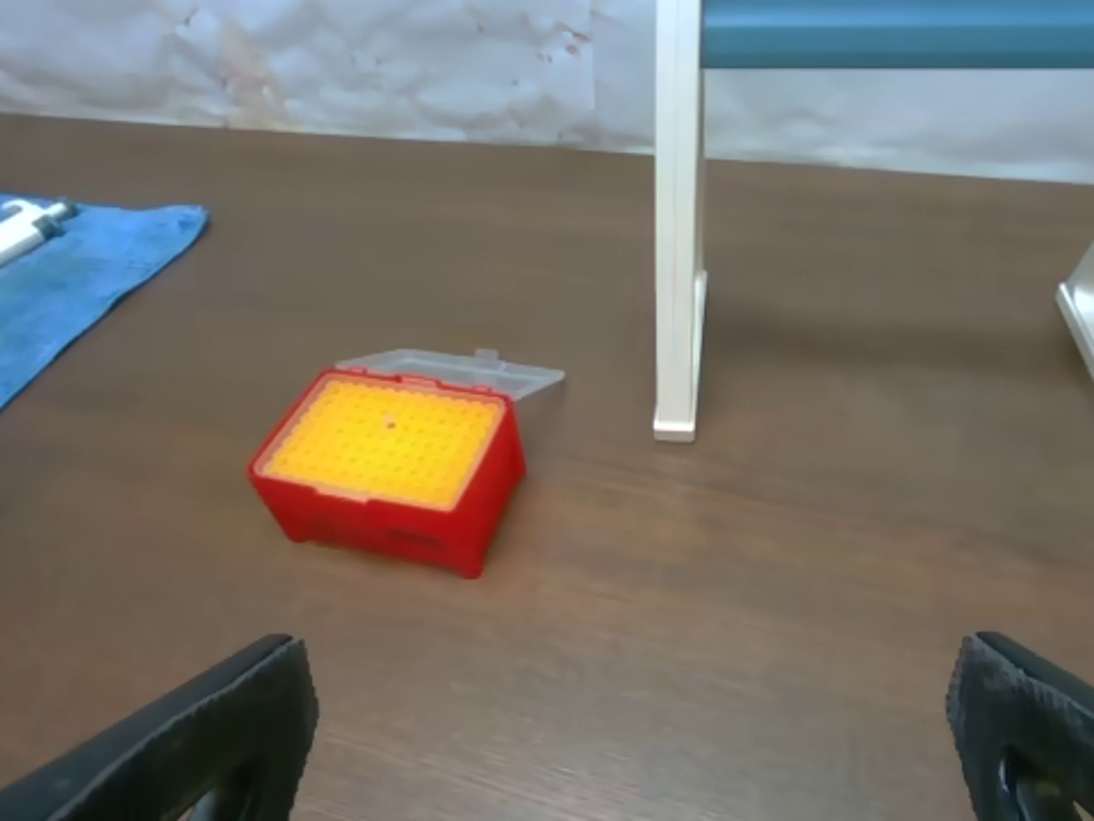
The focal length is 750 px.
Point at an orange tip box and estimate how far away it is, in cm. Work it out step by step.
Pixel: (388, 468)
Edge pixels: (371, 549), (406, 377)
Size in pixels = √((406 − 371)² + (549 − 377)²) = 176 px
Real size ≈ 9.8 cm
Depth = focal length × real size ÷ size in pixels = 750 × 9.8 ÷ 176 = 41.8 cm
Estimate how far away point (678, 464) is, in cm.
45.3
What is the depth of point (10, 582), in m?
0.418
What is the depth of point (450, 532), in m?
0.374
